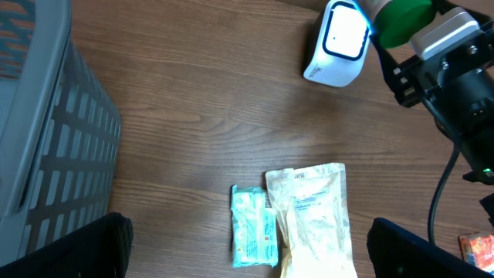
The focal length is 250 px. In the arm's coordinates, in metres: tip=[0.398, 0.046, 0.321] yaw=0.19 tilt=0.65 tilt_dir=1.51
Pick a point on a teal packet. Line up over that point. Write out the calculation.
Teal packet: at (252, 212)
Spot straight below the gripper: (210, 192)
Error right in the image ≈ 0.067 m
Error up in the image ≈ -0.031 m
Image right, in the arm's axes = (cos(yaw), sin(yaw)) = (cos(0.19), sin(0.19)) = (0.982, 0.189)
Image up, in the arm's axes = (-sin(yaw), cos(yaw)) = (-0.189, 0.982)
Move = error right · image right + error up · image up = 0.067 · (0.982, 0.189) + (-0.031) · (-0.189, 0.982) = (0.072, -0.018) m
New position = tip + move = (0.398, 0.046) + (0.072, -0.018) = (0.470, 0.028) m
Length of the move = √(0.072² + (-0.018)²) = 0.074 m
Already lined up (within 0.02 m)? 0.074 ≥ 0.02, so no
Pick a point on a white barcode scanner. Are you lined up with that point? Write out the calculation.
White barcode scanner: at (338, 43)
Spot straight below the gripper: (210, 192)
Error right in the image ≈ 0.200 m
Error up in the image ≈ 0.246 m
Image right, in the arm's axes = (cos(yaw), sin(yaw)) = (cos(0.19), sin(0.19)) = (0.982, 0.189)
Image up, in the arm's axes = (-sin(yaw), cos(yaw)) = (-0.189, 0.982)
Move = error right · image right + error up · image up = 0.200 · (0.982, 0.189) + 0.246 · (-0.189, 0.982) = (0.150, 0.279) m
New position = tip + move = (0.398, 0.046) + (0.150, 0.279) = (0.548, 0.325) m
Length of the move = √(0.150² + 0.279²) = 0.317 m
Lined up (within 0.02 m)? 0.317 ≥ 0.02, so no
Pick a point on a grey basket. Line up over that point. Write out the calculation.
Grey basket: at (60, 116)
Spot straight below the gripper: (210, 192)
Error right in the image ≈ -0.121 m
Error up in the image ≈ 0.064 m
Image right, in the arm's axes = (cos(yaw), sin(yaw)) = (cos(0.19), sin(0.19)) = (0.982, 0.189)
Image up, in the arm's axes = (-sin(yaw), cos(yaw)) = (-0.189, 0.982)
Move = error right · image right + error up · image up = -0.121 · (0.982, 0.189) + 0.064 · (-0.189, 0.982) = (-0.131, 0.040) m
New position = tip + move = (0.398, 0.046) + (-0.131, 0.040) = (0.267, 0.086) m
Length of the move = √((-0.131)² + 0.040²) = 0.137 m
Already lined up (within 0.02 m)? 0.137 ≥ 0.02, so no
